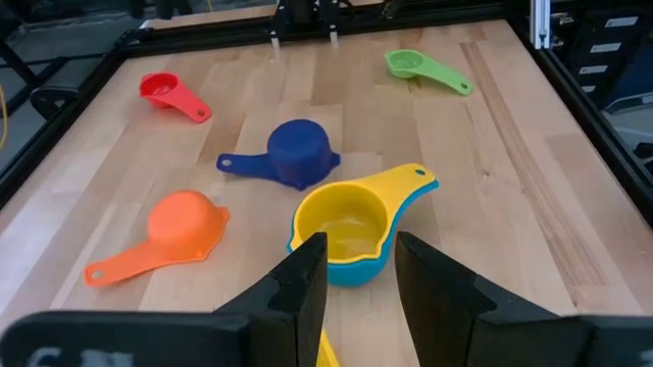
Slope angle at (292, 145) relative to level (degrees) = 9
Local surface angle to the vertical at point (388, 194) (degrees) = 77
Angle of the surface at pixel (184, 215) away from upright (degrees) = 82
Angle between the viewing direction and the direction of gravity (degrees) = 42
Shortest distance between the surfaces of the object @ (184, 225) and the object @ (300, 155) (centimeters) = 4.8
